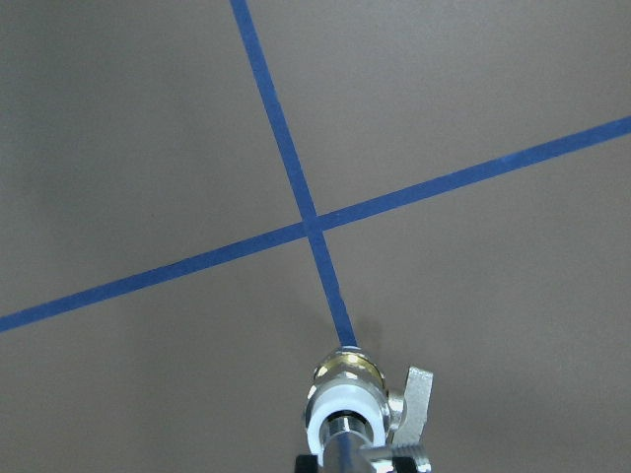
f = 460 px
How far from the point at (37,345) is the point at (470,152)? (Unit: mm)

Roughly 319 millimeters.

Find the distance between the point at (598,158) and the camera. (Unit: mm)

Somewhere near 279 millimeters.

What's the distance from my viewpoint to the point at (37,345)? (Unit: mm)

316 millimeters.

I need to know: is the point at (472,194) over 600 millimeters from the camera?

No.

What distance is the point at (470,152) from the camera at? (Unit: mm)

Roughly 287 millimeters.

